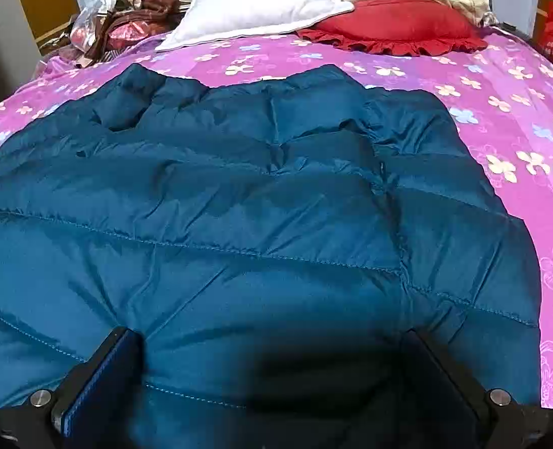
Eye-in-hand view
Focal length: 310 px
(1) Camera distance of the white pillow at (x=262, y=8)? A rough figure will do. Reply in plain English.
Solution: Its depth is about 54 cm.
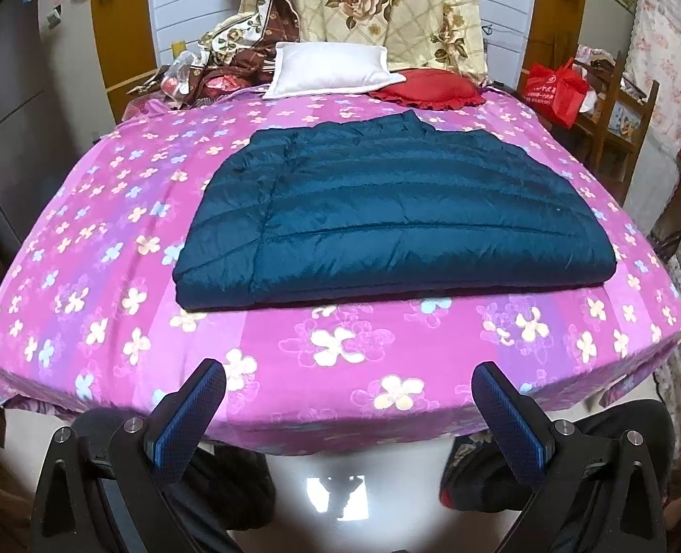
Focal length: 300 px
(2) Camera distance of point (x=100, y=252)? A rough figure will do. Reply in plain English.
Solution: Its depth is about 35 cm.
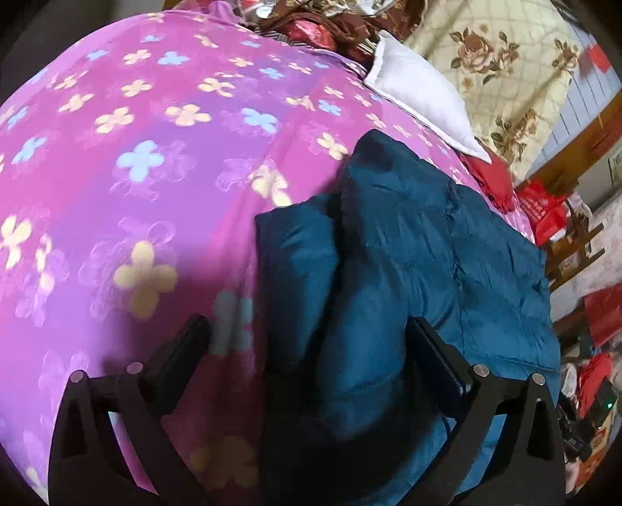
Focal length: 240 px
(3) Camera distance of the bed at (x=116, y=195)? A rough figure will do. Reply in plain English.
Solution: Its depth is about 12 cm.
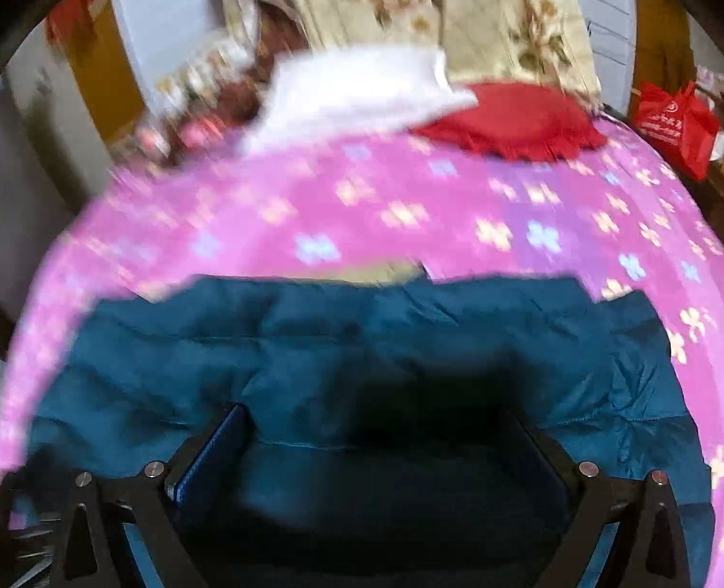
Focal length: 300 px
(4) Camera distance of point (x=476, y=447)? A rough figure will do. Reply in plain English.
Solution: Its depth is about 11 cm.
